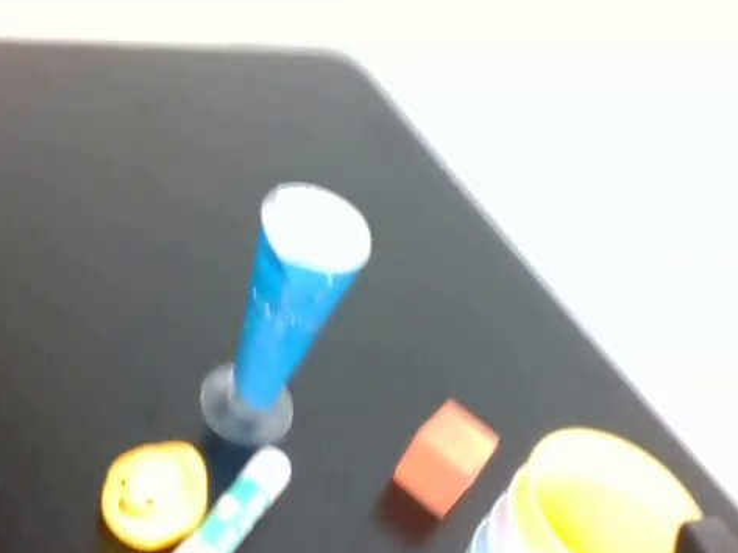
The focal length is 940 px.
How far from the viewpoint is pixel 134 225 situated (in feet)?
1.921

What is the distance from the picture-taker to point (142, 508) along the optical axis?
0.405 m

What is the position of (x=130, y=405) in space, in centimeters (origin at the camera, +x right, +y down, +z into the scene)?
(-12.1, 6.5, 47.4)

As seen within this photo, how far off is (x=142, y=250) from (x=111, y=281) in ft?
0.123

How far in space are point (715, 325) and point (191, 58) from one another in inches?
17.63

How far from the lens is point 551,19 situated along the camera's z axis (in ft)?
2.403

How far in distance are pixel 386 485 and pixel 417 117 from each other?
439 mm

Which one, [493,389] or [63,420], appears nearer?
[63,420]

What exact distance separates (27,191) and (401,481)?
28.6cm

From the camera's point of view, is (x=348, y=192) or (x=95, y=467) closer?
(x=95, y=467)

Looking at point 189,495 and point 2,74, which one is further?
point 2,74

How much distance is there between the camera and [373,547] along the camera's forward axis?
461 mm

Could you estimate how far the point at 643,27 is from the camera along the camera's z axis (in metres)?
0.672

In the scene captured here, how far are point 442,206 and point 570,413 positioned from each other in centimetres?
20.7

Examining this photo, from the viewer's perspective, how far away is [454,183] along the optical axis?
2.521ft

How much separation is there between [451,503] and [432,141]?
1.428 ft

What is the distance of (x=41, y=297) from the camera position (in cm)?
51.0

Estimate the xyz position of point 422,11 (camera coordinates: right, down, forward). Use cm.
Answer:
(4.6, -23.0, 83.8)

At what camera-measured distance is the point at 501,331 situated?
641 mm

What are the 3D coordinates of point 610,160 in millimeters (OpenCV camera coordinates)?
(177, -85, 700)

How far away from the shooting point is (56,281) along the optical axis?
523 millimetres
